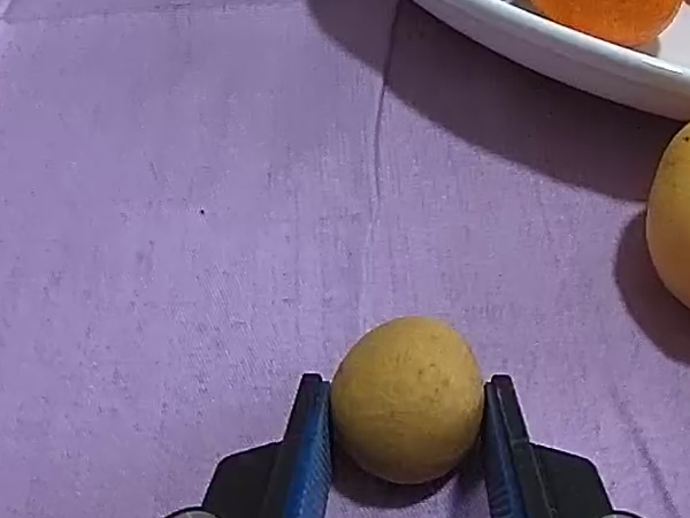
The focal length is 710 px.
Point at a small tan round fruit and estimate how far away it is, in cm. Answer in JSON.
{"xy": [405, 401], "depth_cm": 11.0}
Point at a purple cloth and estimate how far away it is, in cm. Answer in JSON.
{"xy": [0, 146], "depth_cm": 17.0}
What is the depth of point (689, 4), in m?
0.215
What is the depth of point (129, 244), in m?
0.152
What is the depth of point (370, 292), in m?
0.148
